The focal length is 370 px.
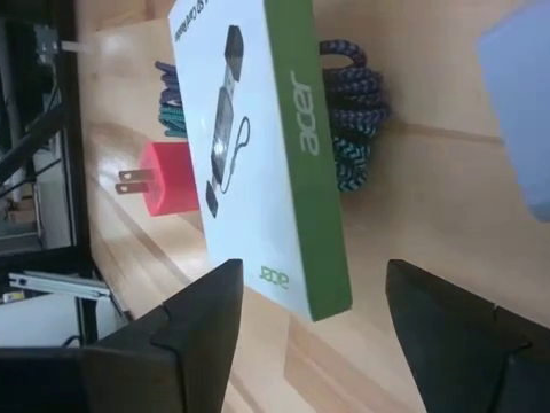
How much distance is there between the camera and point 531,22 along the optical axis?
64mm

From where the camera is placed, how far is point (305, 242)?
102mm

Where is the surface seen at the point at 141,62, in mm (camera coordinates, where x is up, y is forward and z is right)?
(116, 300, -107)

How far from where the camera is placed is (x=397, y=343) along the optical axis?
12.8cm

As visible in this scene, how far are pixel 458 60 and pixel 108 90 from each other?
374 millimetres

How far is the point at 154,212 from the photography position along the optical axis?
20.1cm

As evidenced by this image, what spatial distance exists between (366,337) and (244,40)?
111mm

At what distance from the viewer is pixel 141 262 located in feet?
1.197

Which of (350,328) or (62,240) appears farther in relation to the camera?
(62,240)

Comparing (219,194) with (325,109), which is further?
(219,194)

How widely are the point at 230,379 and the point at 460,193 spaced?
19.4 cm

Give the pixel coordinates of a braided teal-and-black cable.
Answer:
(354,109)

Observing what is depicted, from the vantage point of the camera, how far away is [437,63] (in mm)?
105

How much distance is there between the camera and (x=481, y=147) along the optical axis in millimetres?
98

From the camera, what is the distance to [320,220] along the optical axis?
0.104 m

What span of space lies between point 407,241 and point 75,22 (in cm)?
52.3

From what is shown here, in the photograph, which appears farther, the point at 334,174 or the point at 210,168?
the point at 210,168

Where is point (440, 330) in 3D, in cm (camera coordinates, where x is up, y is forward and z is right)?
(-2.6, 7.7, 3.5)
